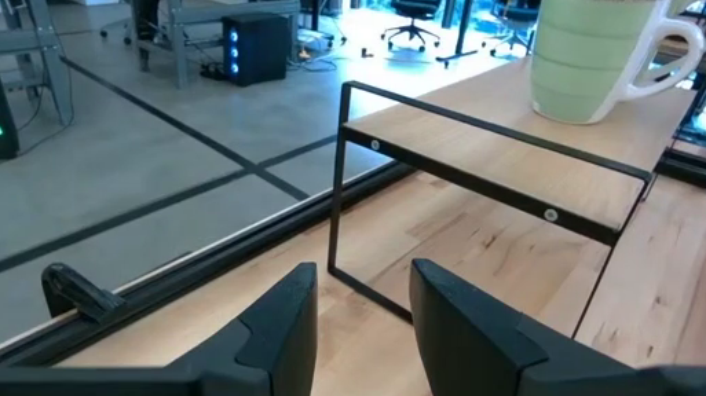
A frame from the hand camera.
Operator: What's the move from fingertips to the handle located at (672, 26), per gripper axis, in millimeters? Return JSON. Positive means left and up and forward.
Robot: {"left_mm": -265, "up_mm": 67, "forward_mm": 278}
Operator: Would the gripper still be short of the green mug located at (599, 28) after advancing 130 mm in the direction it points? Return JSON.
Robot: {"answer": true}
Operator: State the lateral offset of the green mug located at (599, 28) with respect to the gripper tips. In millimeters, please. Return JSON. Positive means left.
Robot: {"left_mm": -197}
Operator: you need to point at the green mug located at (599, 28) - up or down in your camera picture? Return JSON.
Robot: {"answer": "up"}
